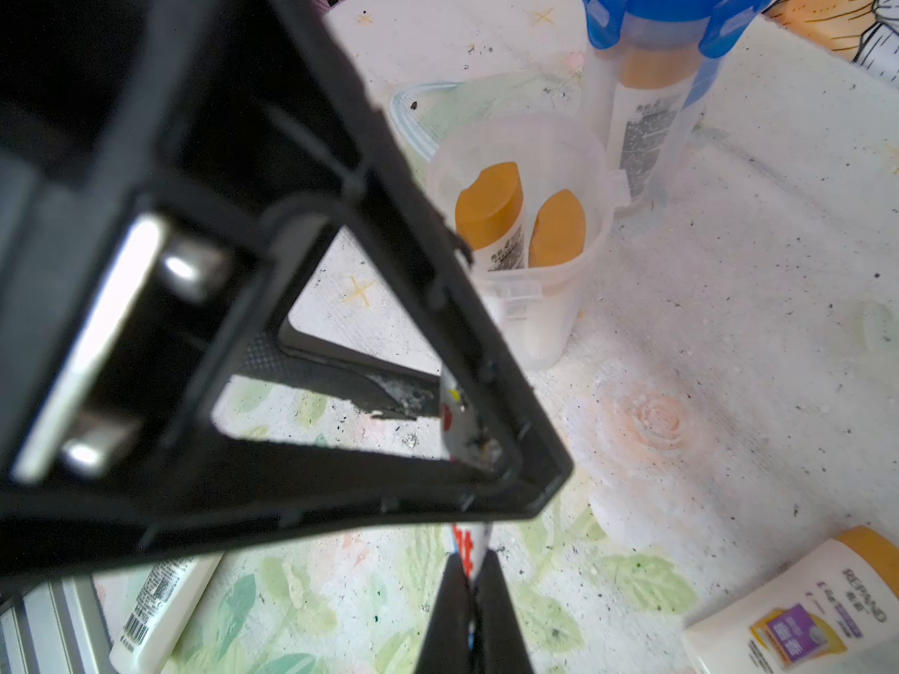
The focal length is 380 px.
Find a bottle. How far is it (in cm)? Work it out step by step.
Position in the image: (178, 579)
Endpoints: (136, 596), (187, 622)
Size in pixels = √((187 - 136)² + (622 - 596)²) = 57 px
True size ≈ 3.5 cm
Depth = focal length · true size / size in pixels = 380 · 3.5 / 57 = 23.3 cm
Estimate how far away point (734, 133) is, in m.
0.311
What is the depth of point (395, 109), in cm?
37.3
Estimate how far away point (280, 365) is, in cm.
9.8
